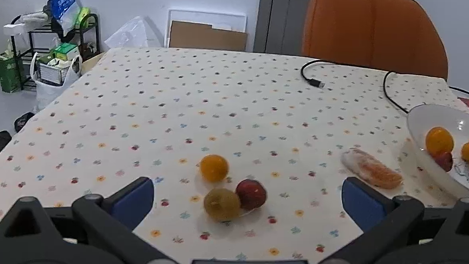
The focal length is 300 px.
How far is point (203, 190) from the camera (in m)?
0.251
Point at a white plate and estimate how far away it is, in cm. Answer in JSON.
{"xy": [437, 118], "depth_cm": 36.3}
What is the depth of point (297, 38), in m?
1.736
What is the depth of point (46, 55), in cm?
139.3
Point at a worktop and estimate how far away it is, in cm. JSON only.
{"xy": [173, 98], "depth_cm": 37.7}
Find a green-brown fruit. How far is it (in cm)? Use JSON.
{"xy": [221, 204], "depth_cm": 21.4}
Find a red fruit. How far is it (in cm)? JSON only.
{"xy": [251, 193], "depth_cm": 22.9}
